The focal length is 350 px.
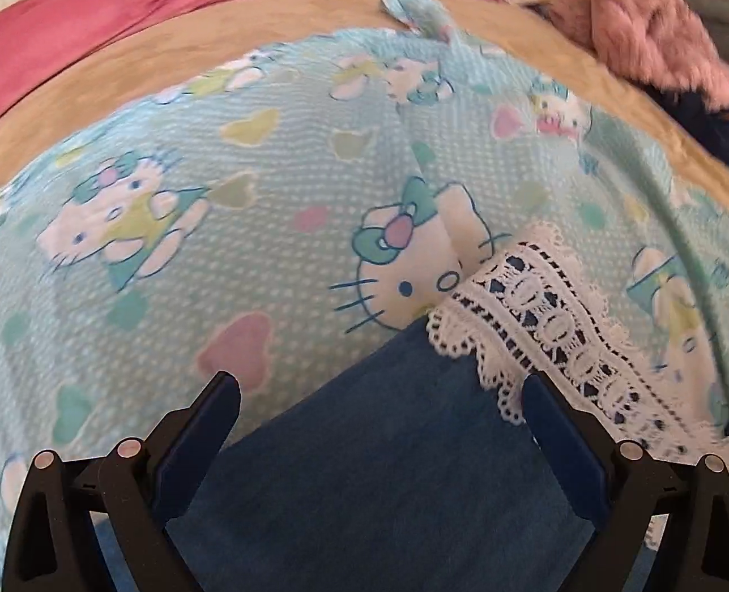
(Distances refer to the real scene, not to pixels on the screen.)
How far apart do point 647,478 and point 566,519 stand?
56 mm

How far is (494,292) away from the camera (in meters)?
0.115

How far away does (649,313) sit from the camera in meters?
0.140

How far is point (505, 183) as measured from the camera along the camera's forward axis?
17.6 centimetres

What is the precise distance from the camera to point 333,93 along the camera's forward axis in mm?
212

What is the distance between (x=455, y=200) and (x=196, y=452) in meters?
0.154

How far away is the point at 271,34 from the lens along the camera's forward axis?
0.290 m

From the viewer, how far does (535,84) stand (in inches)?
10.03

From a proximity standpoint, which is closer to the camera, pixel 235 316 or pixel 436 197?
pixel 235 316

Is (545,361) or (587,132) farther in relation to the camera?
(587,132)

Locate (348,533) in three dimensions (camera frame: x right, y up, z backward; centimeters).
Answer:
(-0.6, -7.2, -8.8)

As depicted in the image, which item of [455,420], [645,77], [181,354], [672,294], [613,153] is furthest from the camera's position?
[645,77]

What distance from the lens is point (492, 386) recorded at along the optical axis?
11.0 cm

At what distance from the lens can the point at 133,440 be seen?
0.224ft

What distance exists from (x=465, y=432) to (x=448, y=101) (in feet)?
0.690

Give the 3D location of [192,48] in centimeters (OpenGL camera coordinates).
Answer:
(-18.9, 26.1, -27.1)

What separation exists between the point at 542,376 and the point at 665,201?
0.207 m

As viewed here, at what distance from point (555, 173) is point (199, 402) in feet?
0.717

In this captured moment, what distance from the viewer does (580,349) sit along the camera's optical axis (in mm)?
111

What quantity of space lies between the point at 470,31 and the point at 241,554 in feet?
1.727

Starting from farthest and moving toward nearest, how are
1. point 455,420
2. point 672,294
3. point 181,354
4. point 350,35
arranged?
point 350,35, point 672,294, point 181,354, point 455,420

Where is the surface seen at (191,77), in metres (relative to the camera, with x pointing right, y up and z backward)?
(-0.153, 0.187, -0.231)

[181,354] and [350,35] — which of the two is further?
[350,35]
